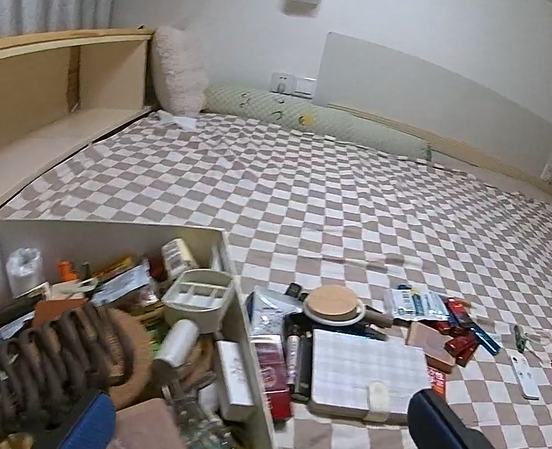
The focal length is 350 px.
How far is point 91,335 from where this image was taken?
0.177 m

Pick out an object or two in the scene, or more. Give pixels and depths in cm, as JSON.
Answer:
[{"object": "white box", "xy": [257, 404], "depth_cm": 20.4}, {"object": "wooden shelf", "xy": [22, 117], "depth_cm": 78.6}]

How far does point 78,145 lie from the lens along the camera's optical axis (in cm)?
73.6

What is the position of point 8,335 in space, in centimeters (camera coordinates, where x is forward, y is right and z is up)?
(20.6, -20.9, -7.6)

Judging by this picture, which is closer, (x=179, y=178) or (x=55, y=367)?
(x=55, y=367)

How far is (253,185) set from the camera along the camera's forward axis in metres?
0.770

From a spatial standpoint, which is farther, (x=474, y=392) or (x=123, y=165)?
(x=123, y=165)

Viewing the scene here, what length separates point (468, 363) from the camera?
411 mm

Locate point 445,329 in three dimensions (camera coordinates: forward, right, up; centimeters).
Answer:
(43.7, 24.0, -13.7)

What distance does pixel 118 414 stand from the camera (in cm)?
17.0

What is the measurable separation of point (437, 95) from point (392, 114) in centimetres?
21.7

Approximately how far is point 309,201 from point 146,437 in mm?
634

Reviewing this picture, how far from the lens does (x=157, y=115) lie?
108.4cm

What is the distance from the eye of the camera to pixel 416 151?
4.111 ft

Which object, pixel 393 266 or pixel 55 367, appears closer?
pixel 55 367

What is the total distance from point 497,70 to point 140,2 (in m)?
1.477

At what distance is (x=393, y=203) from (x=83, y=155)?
0.742 m

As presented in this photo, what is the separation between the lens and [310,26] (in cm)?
120.3
